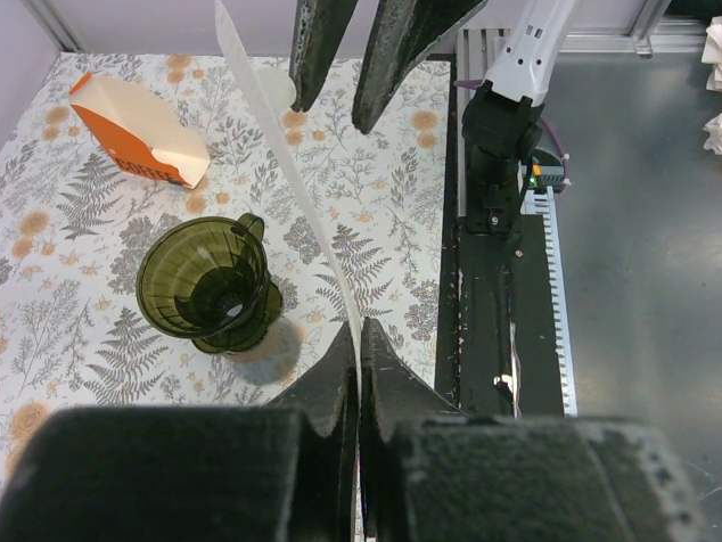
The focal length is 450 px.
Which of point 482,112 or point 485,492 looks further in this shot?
point 482,112

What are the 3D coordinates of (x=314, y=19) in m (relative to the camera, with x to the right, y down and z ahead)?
(-0.012, -0.064, 0.114)

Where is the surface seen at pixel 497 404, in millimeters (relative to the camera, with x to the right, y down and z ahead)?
(150, 147, 487)

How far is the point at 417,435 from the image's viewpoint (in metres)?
0.034

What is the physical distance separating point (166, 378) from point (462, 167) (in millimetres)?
475

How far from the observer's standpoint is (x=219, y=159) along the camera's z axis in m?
0.676

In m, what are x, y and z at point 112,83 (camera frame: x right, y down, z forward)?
(-0.326, -0.246, 0.585)

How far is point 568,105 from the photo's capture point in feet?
2.207

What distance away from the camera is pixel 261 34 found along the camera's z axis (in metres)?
0.796

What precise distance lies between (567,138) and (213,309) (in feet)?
1.789

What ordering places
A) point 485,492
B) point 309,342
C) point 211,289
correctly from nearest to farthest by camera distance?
point 485,492 → point 211,289 → point 309,342

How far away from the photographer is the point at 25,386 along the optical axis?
0.539 metres

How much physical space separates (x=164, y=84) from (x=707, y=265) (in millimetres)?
853

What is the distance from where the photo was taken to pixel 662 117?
2.131ft

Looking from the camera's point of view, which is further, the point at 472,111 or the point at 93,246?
the point at 93,246

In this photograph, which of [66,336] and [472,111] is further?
[66,336]

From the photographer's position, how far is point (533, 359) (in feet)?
1.658

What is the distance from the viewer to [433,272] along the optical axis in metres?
0.567

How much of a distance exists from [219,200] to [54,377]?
303mm

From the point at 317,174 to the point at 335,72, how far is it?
0.701 feet

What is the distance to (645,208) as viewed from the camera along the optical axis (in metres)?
0.583

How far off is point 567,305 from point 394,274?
213 mm

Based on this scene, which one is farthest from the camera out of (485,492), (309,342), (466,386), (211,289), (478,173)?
(478,173)
